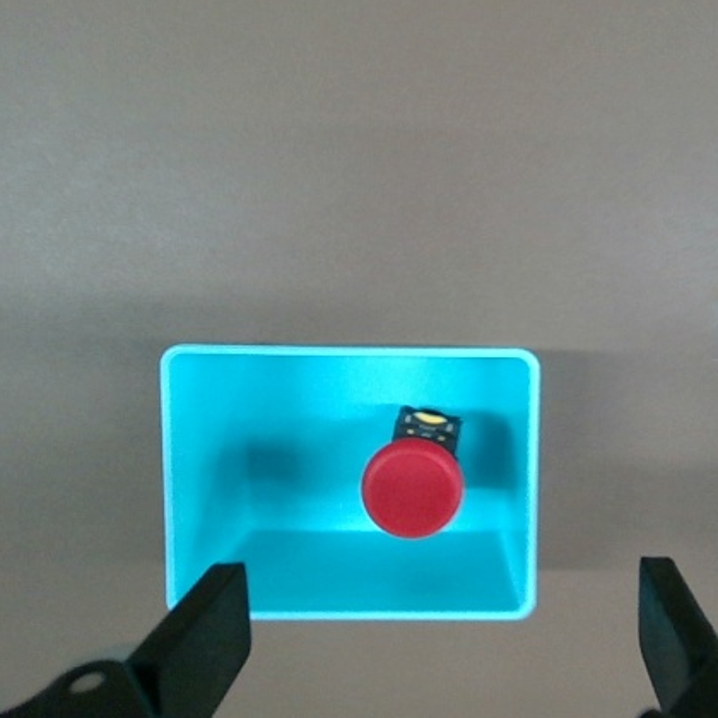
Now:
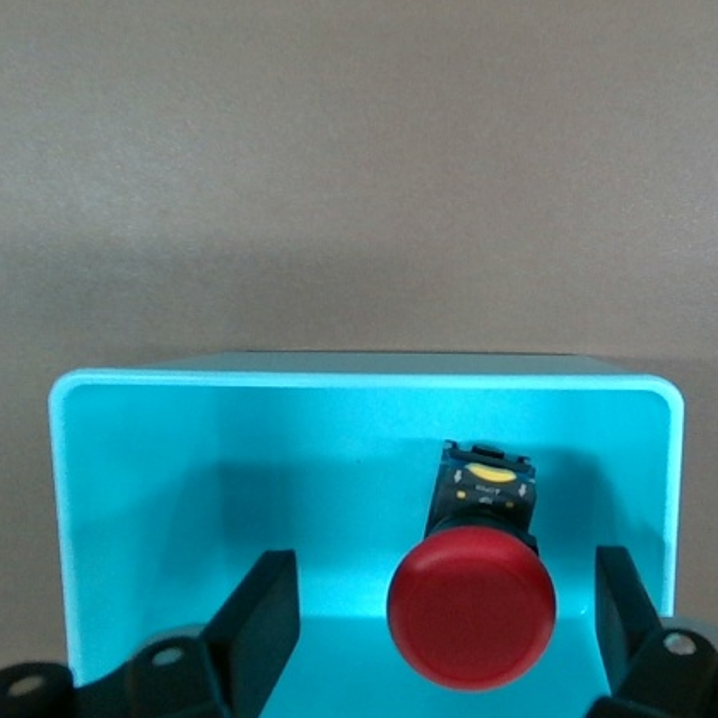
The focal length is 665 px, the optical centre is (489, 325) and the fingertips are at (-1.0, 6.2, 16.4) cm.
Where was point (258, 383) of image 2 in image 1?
[284, 352]
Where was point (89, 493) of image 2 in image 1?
[181, 429]
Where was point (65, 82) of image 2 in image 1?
[150, 164]
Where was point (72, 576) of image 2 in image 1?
[171, 499]
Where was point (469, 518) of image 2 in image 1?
[412, 438]
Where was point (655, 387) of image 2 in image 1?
[520, 354]
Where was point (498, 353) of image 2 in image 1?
[438, 343]
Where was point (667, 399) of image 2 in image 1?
[528, 363]
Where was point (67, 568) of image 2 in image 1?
[167, 492]
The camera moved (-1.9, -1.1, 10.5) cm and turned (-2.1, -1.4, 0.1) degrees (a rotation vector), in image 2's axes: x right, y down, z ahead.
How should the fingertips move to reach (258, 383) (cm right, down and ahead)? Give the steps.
In image 1: (284, 352)
Lens distortion: small
Corrected for the turn = (284, 352) rotated by (2.1, 1.4, -0.1) degrees = (302, 328)
Disparity in y = 328 − 383 = -55 px
Pixels from centre = 328 − 325 = 3 px
Depth = (focal length × move down − pixels from centre × move ahead) ÷ disparity = (665 × (-1.1) − 3 × 10.5) ÷ (-55) = (-731.5 − 31.5) ÷ (-55) = -763 ÷ (-55) = 13.9 cm
Right of the camera = (x − centre x) × depth ÷ focal length = (258 − 489) × 13.9 ÷ 665 = -4.8 cm
Down from the camera = (y − centre y) × depth ÷ focal length = (383 − 325) × 13.9 ÷ 665 = 1.2 cm
Offset = (right, down, depth) − fingertips = (-4.8, 1.2, 13.9) − (-1.0, 6.2, 16.4) = (-3.8, -5.0, -2.5) cm
Is that point where the fingertips would close? no
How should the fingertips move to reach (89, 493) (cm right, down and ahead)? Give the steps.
In image 1: (181, 429)
Lens distortion: small
Corrected for the turn = (181, 429) rotated by (2.1, 1.4, -0.1) degrees = (202, 404)
Disparity in x = 202 − 89 = 113 px
Pixels from centre = 202 − 489 = -287 px
Depth = (focal length × move right − pixels from centre × move ahead) ÷ disparity = (665 × (-1.9) − (-287) × 10.5) ÷ 113 = (-1263.5 − (-3013.5)) ÷ 113 = 1750 ÷ 113 = 15.5 cm
Right of the camera = (x − centre x) × depth ÷ focal length = (89 − 489) × 15.5 ÷ 665 = -9.3 cm
Down from the camera = (y − centre y) × depth ÷ focal length = (493 − 325) × 15.5 ÷ 665 = 3.9 cm
Offset = (right, down, depth) − fingertips = (-9.3, 3.9, 15.5) − (-1.0, 6.2, 16.4) = (-8.3, -2.3, -0.9) cm
Is that point where the fingertips would close? no
